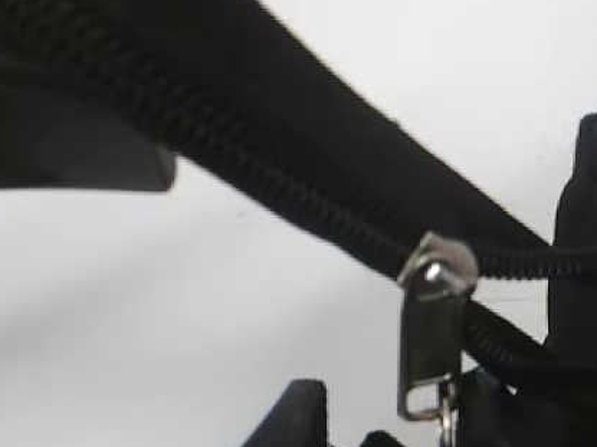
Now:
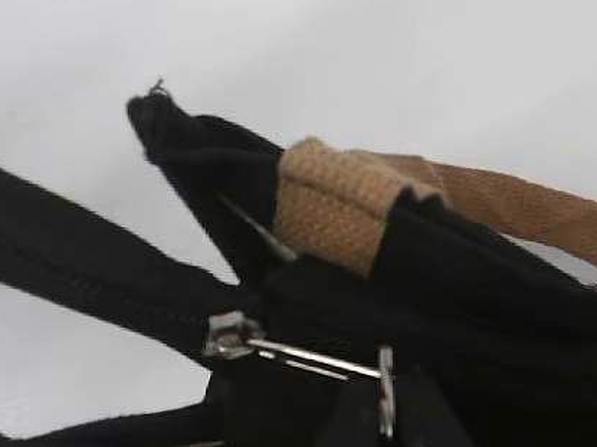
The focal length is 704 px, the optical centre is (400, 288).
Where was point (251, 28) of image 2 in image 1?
[519, 129]
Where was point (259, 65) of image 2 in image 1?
[525, 164]
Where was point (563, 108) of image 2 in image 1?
out of view
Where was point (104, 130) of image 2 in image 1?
hidden
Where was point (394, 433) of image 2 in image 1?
on the gripper
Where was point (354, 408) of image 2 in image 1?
on the gripper
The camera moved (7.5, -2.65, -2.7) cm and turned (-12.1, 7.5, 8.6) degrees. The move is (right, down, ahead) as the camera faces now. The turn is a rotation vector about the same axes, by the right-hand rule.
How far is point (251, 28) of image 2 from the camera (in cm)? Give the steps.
In image 1: (519, 129)
Lens distortion: small
With the camera's turn undone = (519, 129) rotated by (12.1, -7.5, -8.6) degrees = (393, -45)
Disparity in x = 393 - 251 = 142 px
Pixels from centre = 393 - 400 = -7 px
Depth = (focal length × move right - pixels from centre × move ahead) / disparity = (704 × 7.5 - (-7) × (-2.7)) / 142 = (5280 - 18.9) / 142 = 5261.1 / 142 = 37.1 cm
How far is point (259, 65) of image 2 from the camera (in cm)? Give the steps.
In image 1: (525, 164)
Lens distortion: small
With the camera's turn undone = (525, 164) rotated by (12.1, -7.5, -8.6) degrees = (404, -6)
Disparity in x = 404 - 259 = 145 px
Pixels from centre = 404 - 400 = 4 px
Depth = (focal length × move right - pixels from centre × move ahead) / disparity = (704 × 7.5 - 4 × (-2.7)) / 145 = (5280 - (-10.8)) / 145 = 5290.8 / 145 = 36.5 cm
